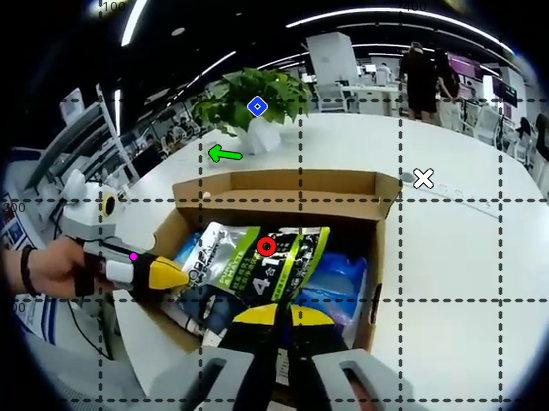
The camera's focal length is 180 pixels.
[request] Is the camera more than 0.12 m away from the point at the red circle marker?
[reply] Yep.
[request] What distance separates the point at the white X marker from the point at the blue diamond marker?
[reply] Approx. 0.458 m.
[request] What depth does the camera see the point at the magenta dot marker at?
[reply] Approx. 0.145 m.
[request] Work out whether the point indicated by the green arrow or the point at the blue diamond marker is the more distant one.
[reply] The point indicated by the green arrow.
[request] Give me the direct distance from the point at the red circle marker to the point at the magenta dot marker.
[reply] Approx. 0.149 m.
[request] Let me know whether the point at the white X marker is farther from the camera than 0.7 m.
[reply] Nope.
